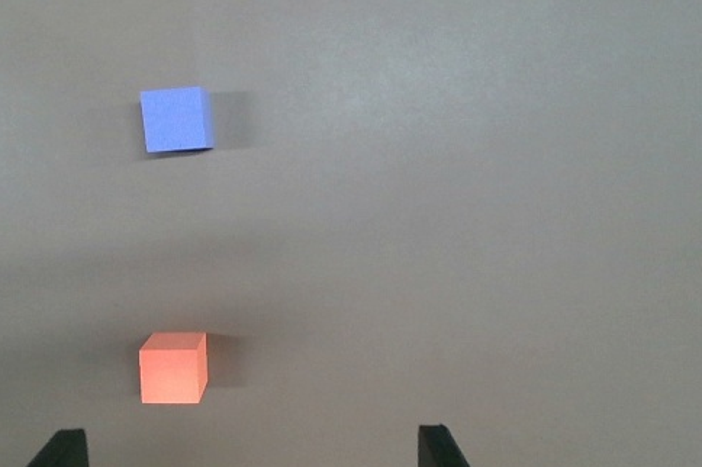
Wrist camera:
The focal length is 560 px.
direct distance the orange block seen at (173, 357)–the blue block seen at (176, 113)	251 mm
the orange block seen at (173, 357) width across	70 mm
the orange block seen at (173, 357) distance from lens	589 mm
